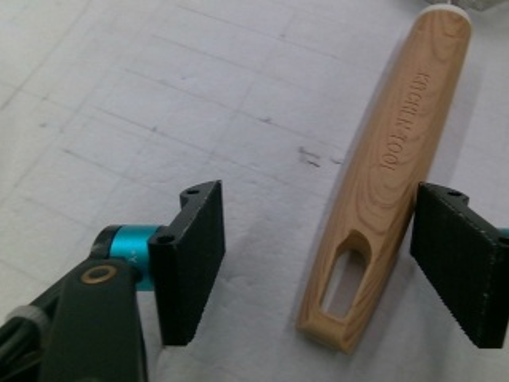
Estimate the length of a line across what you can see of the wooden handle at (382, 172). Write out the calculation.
Real span ≈ 1.8 cm
Endpoints: (352, 162), (417, 185)
Span in pixels = √((417 - 352)² + (185 - 162)²) = 69 px
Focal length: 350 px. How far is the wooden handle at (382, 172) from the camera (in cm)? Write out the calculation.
Depth = focal length · real span / span in pixels = 350 · 1.8 / 69 = 9.1 cm
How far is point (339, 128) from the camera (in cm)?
12.6
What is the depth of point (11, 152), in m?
0.119
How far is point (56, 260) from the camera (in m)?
0.105
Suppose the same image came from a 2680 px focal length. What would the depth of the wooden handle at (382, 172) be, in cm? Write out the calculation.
Depth = focal length · real span / span in pixels = 2680 · 1.8 / 69 = 69.9 cm
